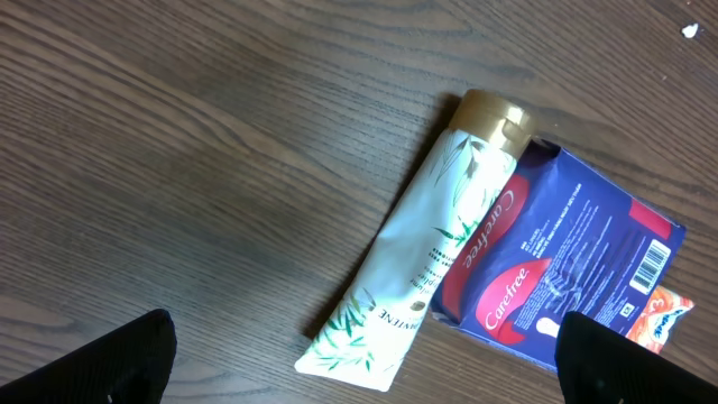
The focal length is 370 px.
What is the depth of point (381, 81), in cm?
23.3
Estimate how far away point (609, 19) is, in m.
0.249
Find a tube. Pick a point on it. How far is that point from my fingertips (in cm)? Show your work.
Where the fingertips would meet: at (356, 332), depth ~ 9.5 cm
Tube: at (355, 354), depth ~ 23.6 cm
Forward = object depth - fingertip depth = 23.6 - 9.5 = 14.1 cm
Right of the fingertips ~ -0.2 cm
Down from the fingertips ~ 6.4 cm
Distance = sqrt(forward**2 + right**2 + down**2) = sqrt(14.1**2 + (-0.2)**2 + 6.4**2) = 15.5 cm
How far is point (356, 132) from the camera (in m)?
0.237
